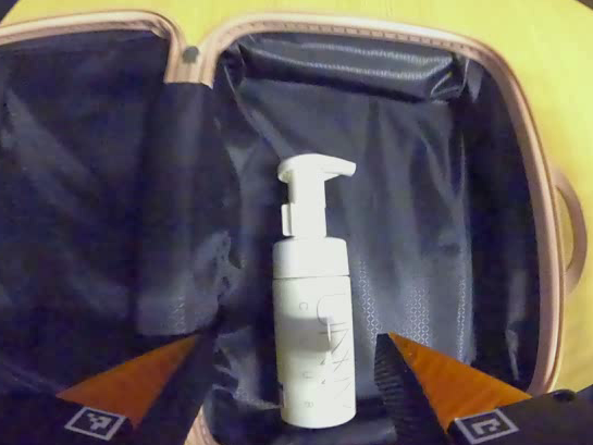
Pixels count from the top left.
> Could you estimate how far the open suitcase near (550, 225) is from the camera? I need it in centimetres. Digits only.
19.4
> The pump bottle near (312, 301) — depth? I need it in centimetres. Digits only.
17.0
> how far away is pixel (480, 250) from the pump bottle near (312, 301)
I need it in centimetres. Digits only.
14.5
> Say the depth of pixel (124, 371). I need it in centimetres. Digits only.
10.4
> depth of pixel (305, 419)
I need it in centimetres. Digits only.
15.9
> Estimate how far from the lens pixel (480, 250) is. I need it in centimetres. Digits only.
23.6
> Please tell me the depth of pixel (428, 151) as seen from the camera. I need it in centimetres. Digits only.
24.8
